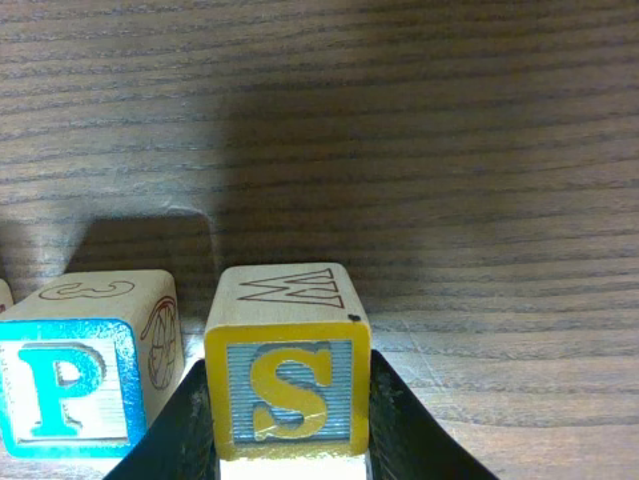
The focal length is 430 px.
Question: Compute the depth of the point at x=446, y=276 in camera coordinates.
Answer: Approximately 10.9 cm.

Question: Estimate the camera's range to the point at x=581, y=108.
Answer: The camera is 10.2 cm from the point at x=581, y=108.

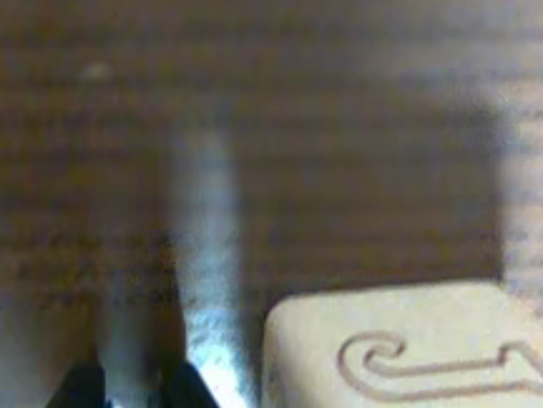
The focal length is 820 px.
Question: Compute the depth of the point at x=139, y=318 in camera coordinates.
Answer: Approximately 9.4 cm.

Question: Estimate the camera's range to the point at x=204, y=361.
Answer: The camera is 9.9 cm from the point at x=204, y=361.

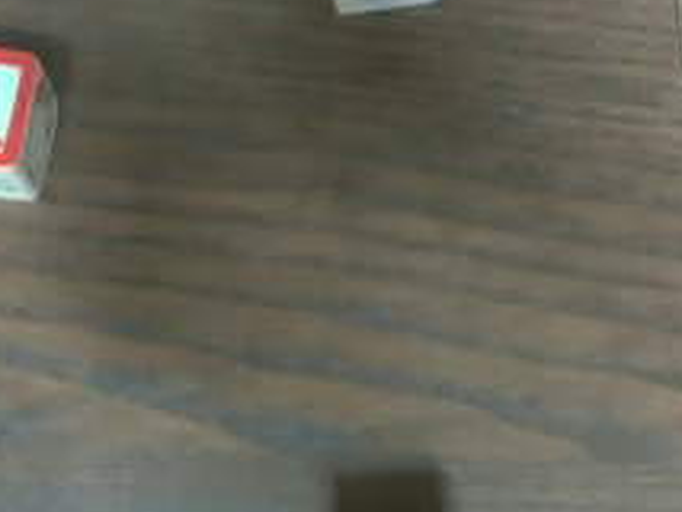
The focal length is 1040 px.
Question: Compute the depth of the point at x=353, y=382 in camera coordinates.
Answer: Approximately 27.2 cm.

Question: Estimate the camera's range to the point at x=283, y=481.
Answer: The camera is 26.5 cm from the point at x=283, y=481.

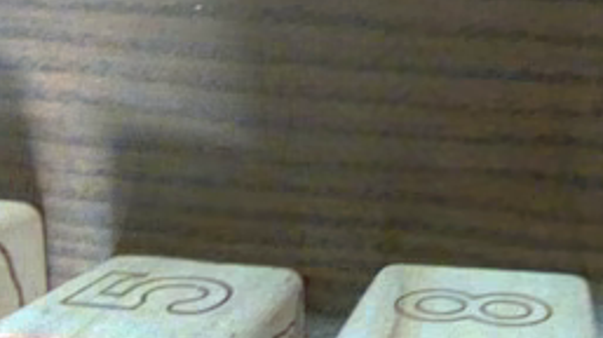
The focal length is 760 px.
Question: Compute the depth of the point at x=428, y=76 in camera coordinates.
Answer: Approximately 10.3 cm.

Question: Estimate the camera's range to the point at x=423, y=273.
Answer: The camera is 10.2 cm from the point at x=423, y=273.

